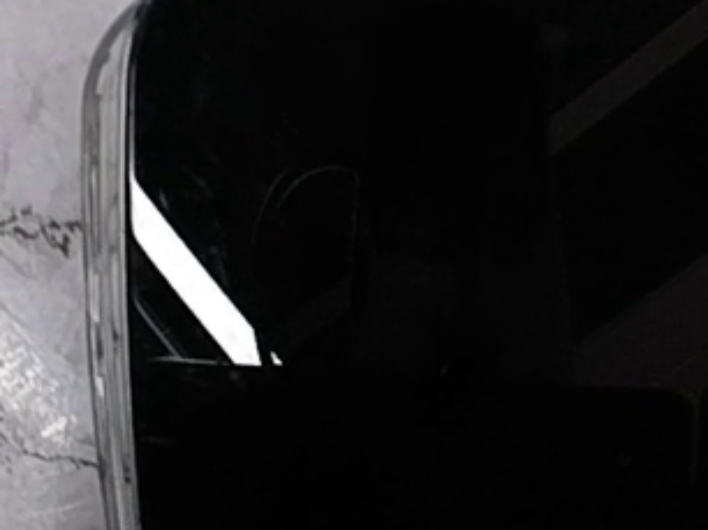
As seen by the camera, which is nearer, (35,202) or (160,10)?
(160,10)

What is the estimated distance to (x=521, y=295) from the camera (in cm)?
8.1

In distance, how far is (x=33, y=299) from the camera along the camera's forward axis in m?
0.10

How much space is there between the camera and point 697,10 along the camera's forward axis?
0.241 feet

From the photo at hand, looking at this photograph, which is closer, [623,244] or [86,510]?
[623,244]

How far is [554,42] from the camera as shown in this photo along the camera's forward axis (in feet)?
0.25

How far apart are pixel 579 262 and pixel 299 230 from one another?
29 millimetres

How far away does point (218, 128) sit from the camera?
7.9 cm

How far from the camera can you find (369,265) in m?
0.08

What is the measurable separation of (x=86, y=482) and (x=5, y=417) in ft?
0.05

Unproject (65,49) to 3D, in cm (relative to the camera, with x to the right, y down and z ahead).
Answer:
(-3.6, -2.7, 9.4)

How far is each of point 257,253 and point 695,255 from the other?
1.81 inches

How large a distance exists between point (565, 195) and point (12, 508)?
8.4 cm

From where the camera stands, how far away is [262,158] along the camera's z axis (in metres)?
0.08

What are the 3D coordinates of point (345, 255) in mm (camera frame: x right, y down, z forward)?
(-1, -1, 81)

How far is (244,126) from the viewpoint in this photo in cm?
7.9
